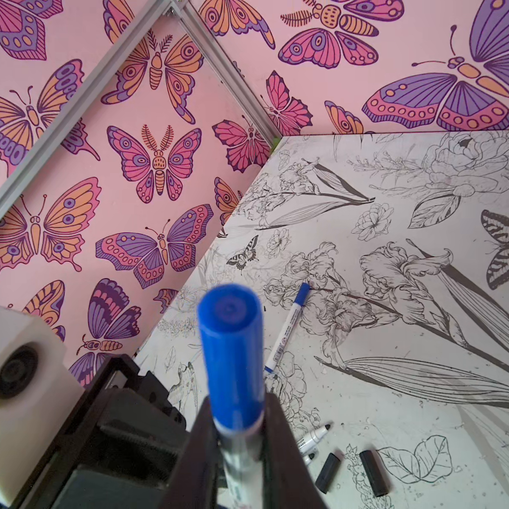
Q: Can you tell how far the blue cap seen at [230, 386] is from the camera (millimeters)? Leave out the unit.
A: 58
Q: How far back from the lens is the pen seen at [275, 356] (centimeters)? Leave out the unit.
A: 42.1
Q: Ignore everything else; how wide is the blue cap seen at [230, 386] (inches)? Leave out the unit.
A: 0.4
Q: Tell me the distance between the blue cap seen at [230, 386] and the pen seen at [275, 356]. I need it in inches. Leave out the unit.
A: 15.2
